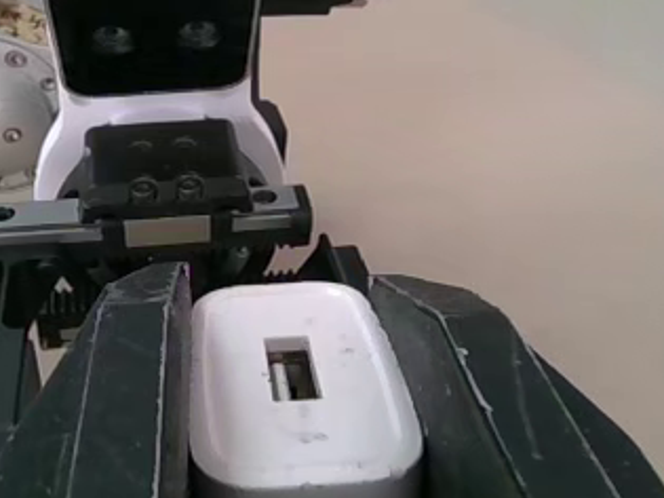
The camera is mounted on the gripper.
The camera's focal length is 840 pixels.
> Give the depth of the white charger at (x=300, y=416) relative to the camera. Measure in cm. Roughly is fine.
8
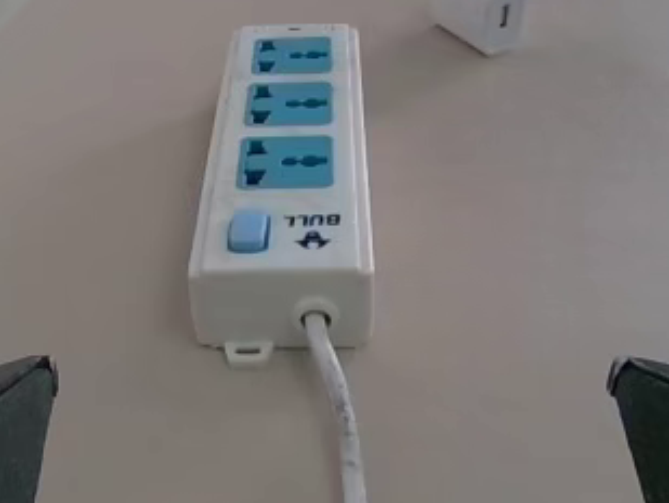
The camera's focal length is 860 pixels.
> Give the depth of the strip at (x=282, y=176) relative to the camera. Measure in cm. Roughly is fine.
28
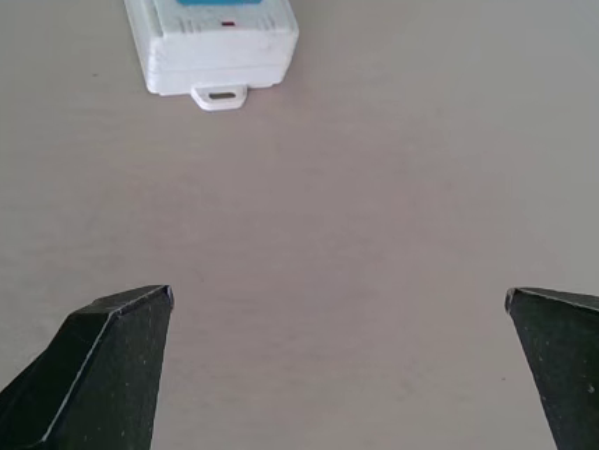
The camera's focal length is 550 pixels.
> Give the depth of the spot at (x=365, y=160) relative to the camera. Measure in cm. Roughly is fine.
26
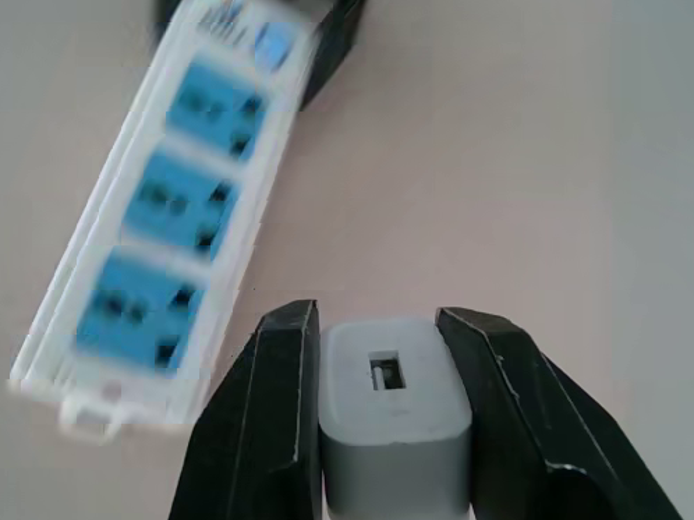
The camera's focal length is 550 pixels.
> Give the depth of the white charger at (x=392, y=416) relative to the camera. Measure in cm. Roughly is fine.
8
